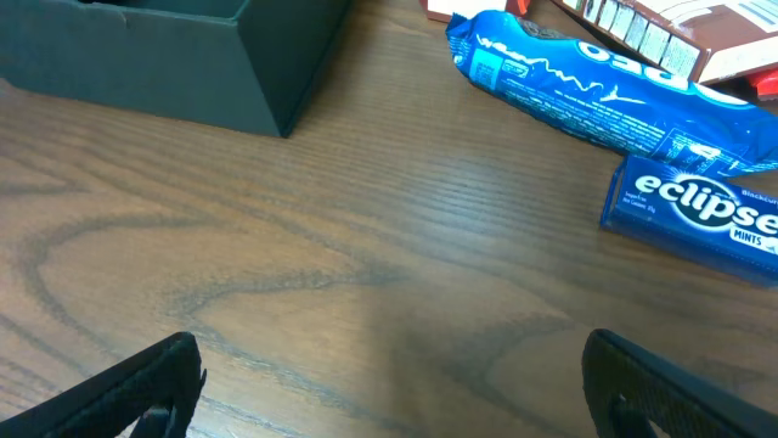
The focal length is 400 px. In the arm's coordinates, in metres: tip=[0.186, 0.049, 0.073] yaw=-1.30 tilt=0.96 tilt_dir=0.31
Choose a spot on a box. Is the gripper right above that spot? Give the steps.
Box: pixel (207, 61)
Where the gripper would land: (395, 399)
Error right in the picture ≈ -0.096 m
Error up in the picture ≈ 0.155 m
Picture right, in the arm's axes = (cos(yaw), sin(yaw)) = (cos(-1.30), sin(-1.30)) = (0.267, -0.964)
Picture up, in the arm's axes = (-sin(yaw), cos(yaw)) = (0.964, 0.267)
Move = error right × picture right + error up × picture up = -0.096 × (0.267, -0.964) + 0.155 × (0.964, 0.267) = (0.124, 0.134) m
Target = tip + move = (0.186, 0.049) + (0.124, 0.134) = (0.310, 0.183) m
Distance to move = √(0.124² + 0.134²) = 0.183 m
Lined up (within 0.02 m)? 0.183 ≥ 0.02, so no
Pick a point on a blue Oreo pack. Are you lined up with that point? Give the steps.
Blue Oreo pack: pixel (616, 102)
Where the gripper would land: (395, 399)
Error right in the picture ≈ 0.114 m
Error up in the picture ≈ 0.134 m
Picture right, in the arm's axes = (cos(yaw), sin(yaw)) = (cos(-1.30), sin(-1.30)) = (0.267, -0.964)
Picture up, in the arm's axes = (-sin(yaw), cos(yaw)) = (0.964, 0.267)
Move = error right × picture right + error up × picture up = 0.114 × (0.267, -0.964) + 0.134 × (0.964, 0.267) = (0.160, -0.074) m
Target = tip + move = (0.186, 0.049) + (0.160, -0.074) = (0.346, -0.025) m
Distance to move = √(0.160² + (-0.074)²) = 0.176 m
Lined up (within 0.02 m)? 0.176 ≥ 0.02, so no
